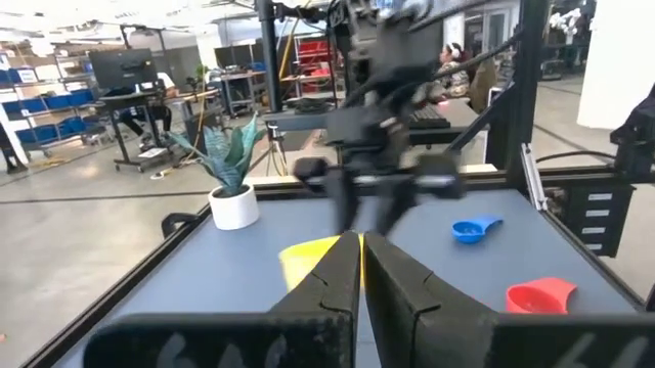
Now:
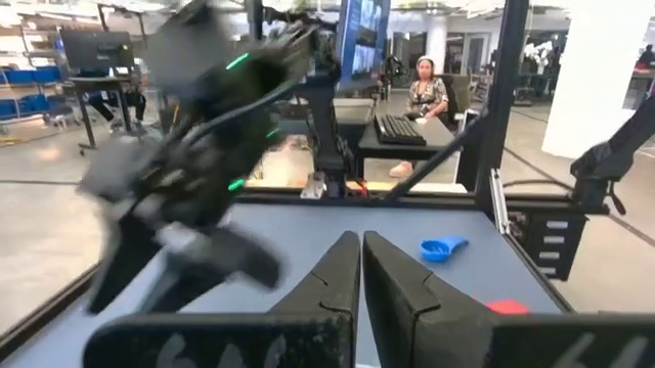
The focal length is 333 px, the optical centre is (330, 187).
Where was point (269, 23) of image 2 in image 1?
[281, 20]
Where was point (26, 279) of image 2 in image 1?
[78, 289]
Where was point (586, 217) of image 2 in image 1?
[633, 186]
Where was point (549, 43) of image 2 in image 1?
[576, 10]
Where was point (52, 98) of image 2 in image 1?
[87, 119]
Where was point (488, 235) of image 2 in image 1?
[524, 213]
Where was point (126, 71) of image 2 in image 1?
[151, 85]
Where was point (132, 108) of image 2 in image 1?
[159, 121]
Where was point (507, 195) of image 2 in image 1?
[541, 170]
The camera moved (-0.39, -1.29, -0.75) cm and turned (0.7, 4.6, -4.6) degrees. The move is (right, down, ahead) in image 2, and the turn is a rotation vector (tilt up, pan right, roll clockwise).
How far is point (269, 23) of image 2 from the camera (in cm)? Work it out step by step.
Same point in image 1: (281, 20)
Lens distortion: small
With the camera's turn undone = (281, 20) rotated by (-0.7, -4.6, 4.6) degrees = (267, 18)
Disparity in y = 18 - 23 = -5 px, too small to triangulate
Depth ≈ 120.3 cm
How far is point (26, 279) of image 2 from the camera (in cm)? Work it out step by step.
Same point in image 1: (78, 289)
Lens distortion: small
With the camera's turn undone = (78, 289) rotated by (-0.7, -4.6, 4.6) degrees = (24, 278)
Disparity in x = 24 - 26 = -2 px, too small to triangulate
Depth ≈ 203.8 cm
